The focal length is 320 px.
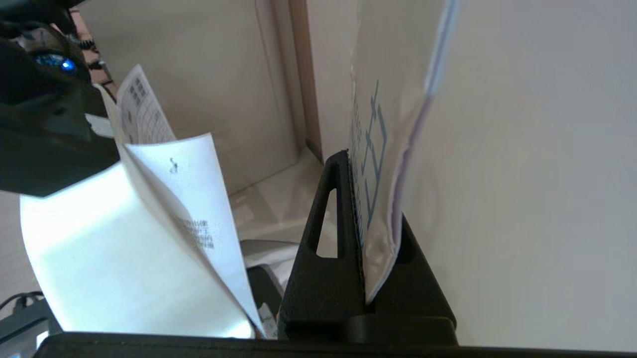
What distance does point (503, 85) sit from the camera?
0.326m

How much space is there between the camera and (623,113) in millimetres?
254

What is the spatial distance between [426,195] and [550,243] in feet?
0.636

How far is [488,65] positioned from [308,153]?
914 mm

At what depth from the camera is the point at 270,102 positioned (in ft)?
3.301

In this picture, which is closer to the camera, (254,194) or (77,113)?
(77,113)

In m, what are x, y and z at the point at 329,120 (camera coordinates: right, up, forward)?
(0.027, 0.125, 0.702)

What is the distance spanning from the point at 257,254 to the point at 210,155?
54.6 cm

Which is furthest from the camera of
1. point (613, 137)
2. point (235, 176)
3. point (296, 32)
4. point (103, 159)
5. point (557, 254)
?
point (235, 176)

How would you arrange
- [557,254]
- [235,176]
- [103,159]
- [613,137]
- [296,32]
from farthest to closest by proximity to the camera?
1. [235,176]
2. [296,32]
3. [557,254]
4. [613,137]
5. [103,159]

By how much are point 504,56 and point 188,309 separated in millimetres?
368

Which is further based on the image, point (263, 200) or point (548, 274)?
point (263, 200)

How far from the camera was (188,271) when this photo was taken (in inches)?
9.46

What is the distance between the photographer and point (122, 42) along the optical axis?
2.298 feet

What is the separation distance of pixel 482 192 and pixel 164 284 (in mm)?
388

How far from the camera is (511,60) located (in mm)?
306

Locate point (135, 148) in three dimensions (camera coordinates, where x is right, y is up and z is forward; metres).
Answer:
(-0.116, 0.019, 0.207)

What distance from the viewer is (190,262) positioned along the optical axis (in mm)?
237

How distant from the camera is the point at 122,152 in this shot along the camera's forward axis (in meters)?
0.199

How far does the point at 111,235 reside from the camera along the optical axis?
0.186m

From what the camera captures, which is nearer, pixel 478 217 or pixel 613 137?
pixel 613 137

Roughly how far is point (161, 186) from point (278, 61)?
0.795 metres

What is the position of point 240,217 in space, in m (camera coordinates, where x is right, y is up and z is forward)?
(-0.262, -0.134, 1.112)
